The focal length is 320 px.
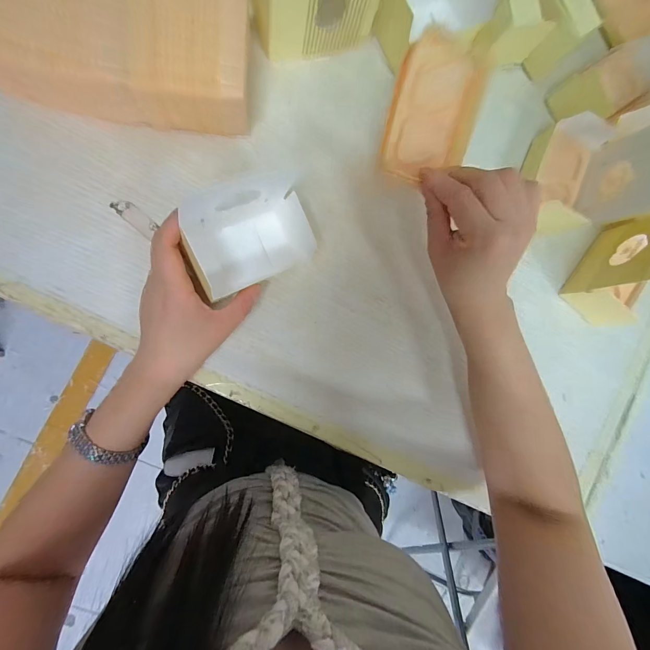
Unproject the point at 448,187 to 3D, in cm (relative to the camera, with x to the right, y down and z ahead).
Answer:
(9.3, -10.3, 24.2)

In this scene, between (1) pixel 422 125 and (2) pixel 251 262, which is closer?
(1) pixel 422 125

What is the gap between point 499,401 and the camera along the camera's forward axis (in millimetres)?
286

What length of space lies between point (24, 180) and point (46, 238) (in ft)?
0.178

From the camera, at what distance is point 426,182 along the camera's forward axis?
25.2 cm

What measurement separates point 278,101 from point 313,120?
0.126 feet

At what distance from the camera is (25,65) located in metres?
0.239

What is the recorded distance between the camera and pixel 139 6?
0.245 meters

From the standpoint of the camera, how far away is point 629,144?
0.324m

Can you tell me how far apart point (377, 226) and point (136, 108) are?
235mm

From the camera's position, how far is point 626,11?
368 mm

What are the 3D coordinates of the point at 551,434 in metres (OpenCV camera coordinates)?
(0.199, 0.097, 0.282)

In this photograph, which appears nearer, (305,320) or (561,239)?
(305,320)

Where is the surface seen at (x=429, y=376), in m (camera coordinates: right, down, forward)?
(0.115, 0.057, 0.352)

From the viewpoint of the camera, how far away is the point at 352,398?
0.347 metres

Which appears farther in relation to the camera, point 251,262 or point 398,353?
point 398,353

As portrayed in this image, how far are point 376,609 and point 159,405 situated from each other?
220 millimetres

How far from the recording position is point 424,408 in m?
0.353

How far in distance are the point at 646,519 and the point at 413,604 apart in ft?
1.313

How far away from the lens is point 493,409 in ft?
0.955

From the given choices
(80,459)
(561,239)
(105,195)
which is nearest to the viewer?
(80,459)

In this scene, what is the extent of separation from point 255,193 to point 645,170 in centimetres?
37.3

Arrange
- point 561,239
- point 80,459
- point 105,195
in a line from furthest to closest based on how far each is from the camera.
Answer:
point 561,239 → point 105,195 → point 80,459
